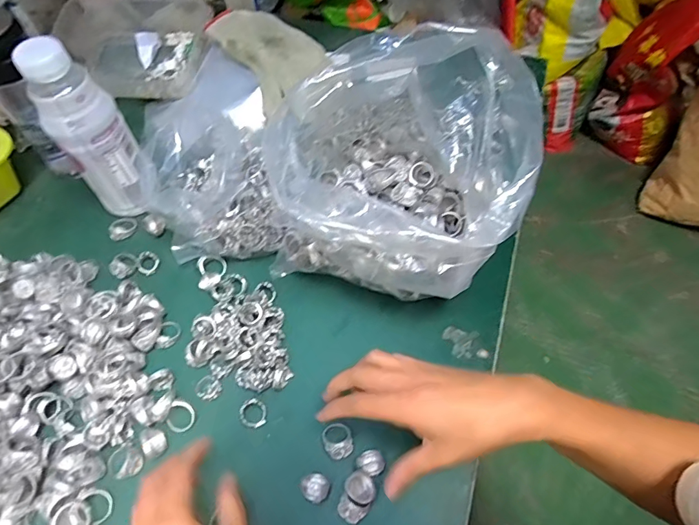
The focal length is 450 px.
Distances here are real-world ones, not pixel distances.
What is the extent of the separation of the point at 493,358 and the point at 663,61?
1.346 meters

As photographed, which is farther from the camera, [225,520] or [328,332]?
[328,332]

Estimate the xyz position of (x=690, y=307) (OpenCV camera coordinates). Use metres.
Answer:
(0.998, 0.131, 1.323)

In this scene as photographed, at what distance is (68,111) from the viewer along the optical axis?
408mm

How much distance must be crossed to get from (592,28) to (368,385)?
4.753 feet

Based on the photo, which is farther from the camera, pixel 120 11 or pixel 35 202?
pixel 120 11

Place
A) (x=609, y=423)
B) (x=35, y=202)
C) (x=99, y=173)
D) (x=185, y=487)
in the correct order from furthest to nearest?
(x=35, y=202) > (x=99, y=173) > (x=609, y=423) > (x=185, y=487)

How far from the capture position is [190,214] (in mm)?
476

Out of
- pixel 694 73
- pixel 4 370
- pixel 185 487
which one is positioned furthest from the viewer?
pixel 694 73

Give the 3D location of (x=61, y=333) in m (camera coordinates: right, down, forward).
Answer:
(-0.269, 0.067, 0.423)

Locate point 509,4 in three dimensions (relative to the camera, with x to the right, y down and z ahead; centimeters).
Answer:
(48.0, -77.5, 135.9)

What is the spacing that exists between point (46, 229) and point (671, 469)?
2.054ft

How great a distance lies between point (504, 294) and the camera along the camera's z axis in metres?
0.470

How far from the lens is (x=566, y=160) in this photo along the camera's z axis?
5.212 ft

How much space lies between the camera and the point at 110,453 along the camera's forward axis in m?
0.396

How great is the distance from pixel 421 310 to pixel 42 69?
15.77 inches

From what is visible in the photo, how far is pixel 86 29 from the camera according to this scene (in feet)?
2.215

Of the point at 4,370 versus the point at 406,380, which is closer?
the point at 406,380

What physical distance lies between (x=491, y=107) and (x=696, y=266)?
1.465 metres

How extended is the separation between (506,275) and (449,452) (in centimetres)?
22.5

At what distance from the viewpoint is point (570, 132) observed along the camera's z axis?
1.586 m

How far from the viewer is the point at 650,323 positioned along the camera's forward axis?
1.219 metres

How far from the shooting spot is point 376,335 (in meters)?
0.451
